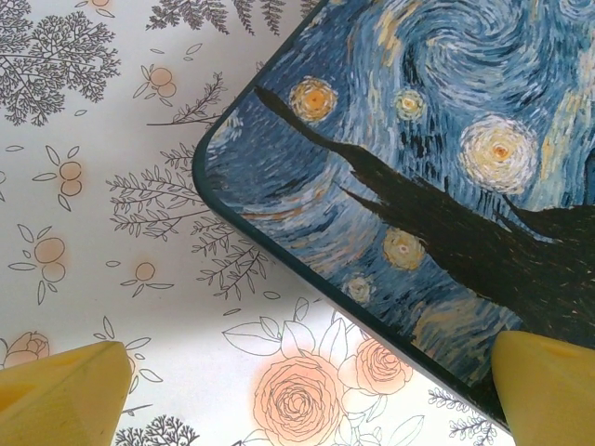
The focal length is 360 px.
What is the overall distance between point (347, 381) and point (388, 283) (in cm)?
8.5

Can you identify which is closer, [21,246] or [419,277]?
[419,277]

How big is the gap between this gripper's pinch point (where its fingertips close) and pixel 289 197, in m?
0.042

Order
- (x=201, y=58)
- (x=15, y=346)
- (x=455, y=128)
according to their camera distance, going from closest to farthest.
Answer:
1. (x=455, y=128)
2. (x=15, y=346)
3. (x=201, y=58)

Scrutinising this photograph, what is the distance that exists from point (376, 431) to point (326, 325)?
0.050 meters

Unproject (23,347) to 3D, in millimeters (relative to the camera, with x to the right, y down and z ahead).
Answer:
(-117, 53, 152)

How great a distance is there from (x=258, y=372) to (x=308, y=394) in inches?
0.93

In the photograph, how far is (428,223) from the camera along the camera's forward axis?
9.8 centimetres

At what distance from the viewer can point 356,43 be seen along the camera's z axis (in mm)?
107

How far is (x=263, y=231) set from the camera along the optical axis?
96mm

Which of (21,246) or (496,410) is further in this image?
(21,246)

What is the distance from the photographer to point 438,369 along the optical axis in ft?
0.298

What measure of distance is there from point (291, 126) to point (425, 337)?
67 millimetres

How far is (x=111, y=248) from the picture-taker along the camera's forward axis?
161mm

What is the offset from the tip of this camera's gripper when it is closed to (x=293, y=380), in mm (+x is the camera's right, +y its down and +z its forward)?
(-5, 34, 64)

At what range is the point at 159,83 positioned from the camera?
0.176m

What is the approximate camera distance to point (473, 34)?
11.0cm

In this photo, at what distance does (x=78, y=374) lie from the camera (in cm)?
7.4

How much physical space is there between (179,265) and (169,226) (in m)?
0.019

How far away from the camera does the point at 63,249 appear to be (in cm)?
15.9

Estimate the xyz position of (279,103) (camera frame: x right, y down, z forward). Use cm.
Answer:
(-0.6, -3.4, 10.3)

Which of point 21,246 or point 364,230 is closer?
point 364,230

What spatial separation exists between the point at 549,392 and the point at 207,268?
0.130 meters

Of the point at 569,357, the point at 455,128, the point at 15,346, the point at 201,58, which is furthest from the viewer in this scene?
the point at 201,58

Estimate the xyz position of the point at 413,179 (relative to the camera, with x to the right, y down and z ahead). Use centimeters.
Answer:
(3.1, -1.2, 10.0)

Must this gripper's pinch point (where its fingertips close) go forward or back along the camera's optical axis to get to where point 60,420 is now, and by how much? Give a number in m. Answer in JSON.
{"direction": "back", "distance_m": 0.025}

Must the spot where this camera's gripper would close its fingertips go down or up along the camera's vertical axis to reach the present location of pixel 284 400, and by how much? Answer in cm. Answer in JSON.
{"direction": "down", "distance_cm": 4.3}
